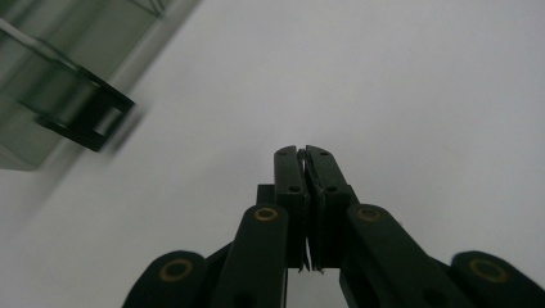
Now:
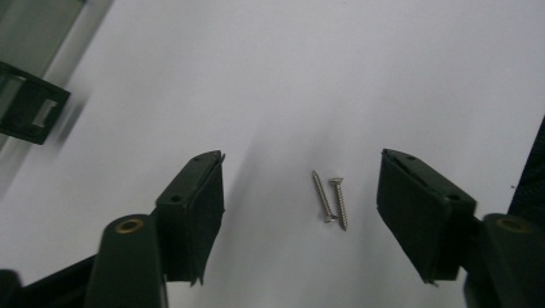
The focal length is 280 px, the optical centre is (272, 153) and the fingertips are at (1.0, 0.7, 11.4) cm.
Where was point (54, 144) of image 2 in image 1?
[108, 152]
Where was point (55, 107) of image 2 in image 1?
[117, 116]
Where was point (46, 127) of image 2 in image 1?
[106, 135]
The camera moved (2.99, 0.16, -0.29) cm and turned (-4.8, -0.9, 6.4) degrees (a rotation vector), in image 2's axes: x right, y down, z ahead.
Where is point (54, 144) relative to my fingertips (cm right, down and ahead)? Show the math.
In image 1: (108, 152)
Lens distortion: small
Corrected for the turn = (108, 152) rotated by (4.8, 0.9, -6.4) degrees = (113, 147)
Parallax in x = 113 − 54 = 59 px
Pixels from centre = 113 − 272 = -159 px
Depth = (focal length × move right − pixels from centre × move ahead) / parallax = (280 × 2.99 − (-159) × (-0.29)) / 59 = (837.2 − 46.11) / 59 = 791.09 / 59 = 13.4 cm
Right of the camera ≈ -10.6 cm
Down from the camera ≈ -0.5 cm
From the fingertips = (right, down, depth) − fingertips = (-10.6, -0.5, 13.4) − (1.0, 0.7, 11.4) = (-11.6, -1.2, 2.0) cm
Between the fingers? no
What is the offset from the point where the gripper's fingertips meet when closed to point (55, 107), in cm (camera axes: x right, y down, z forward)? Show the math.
In image 1: (117, 116)
Lens distortion: small
Corrected for the turn = (117, 116) rotated by (4.8, 0.9, -6.4) degrees = (116, 110)
Parallax in x = 116 − 55 = 61 px
Pixels from centre = 116 − 272 = -156 px
Depth = (focal length × move right − pixels from centre × move ahead) / parallax = (280 × 2.99 − (-156) × (-0.29)) / 61 = (837.2 − 45.24) / 61 = 791.96 / 61 = 13.0 cm
Right of the camera = (x − centre x) × depth / focal length = (55 − 272) × 13.0 / 280 = -10.1 cm
Down from the camera = (y − centre y) × depth / focal length = (107 − 153) × 13.0 / 280 = -2.1 cm
From the fingertips = (right, down, depth) − fingertips = (-10.1, -2.1, 13.0) − (1.0, 0.7, 11.4) = (-11.1, -2.8, 1.6) cm
Between the fingers? no
